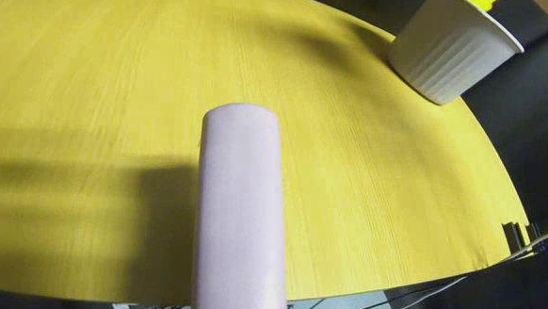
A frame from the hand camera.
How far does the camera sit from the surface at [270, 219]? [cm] 11.8
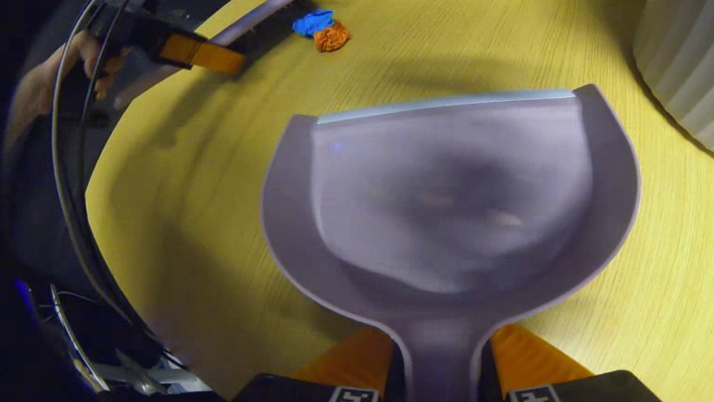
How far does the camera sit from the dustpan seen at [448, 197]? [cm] 15.0
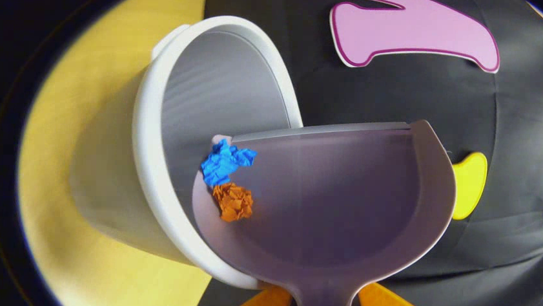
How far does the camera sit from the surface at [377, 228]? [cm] 12.0
